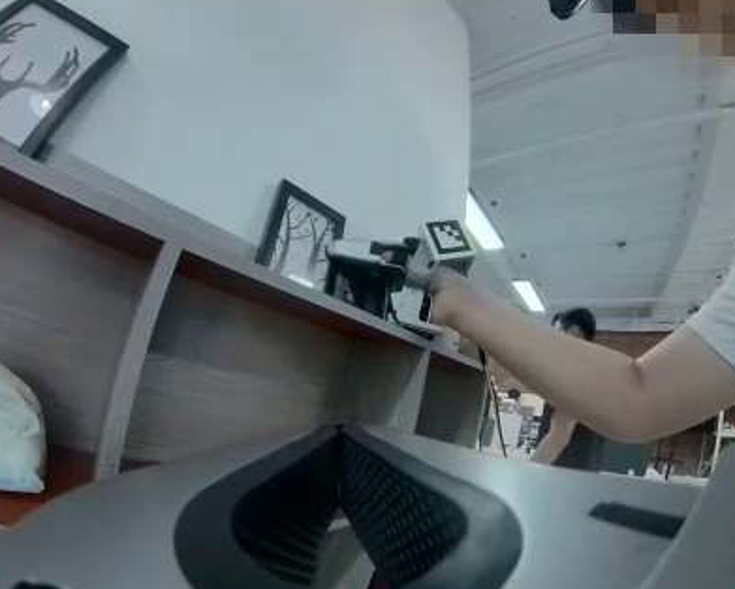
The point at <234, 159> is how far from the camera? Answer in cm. 30.6 centimetres
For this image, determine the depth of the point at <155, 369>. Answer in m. 0.243 metres
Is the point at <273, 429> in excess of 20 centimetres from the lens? Yep
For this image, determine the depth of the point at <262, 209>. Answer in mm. 337 millimetres
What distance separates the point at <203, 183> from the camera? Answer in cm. 28.0 centimetres
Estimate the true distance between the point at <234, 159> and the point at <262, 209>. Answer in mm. 74 millimetres
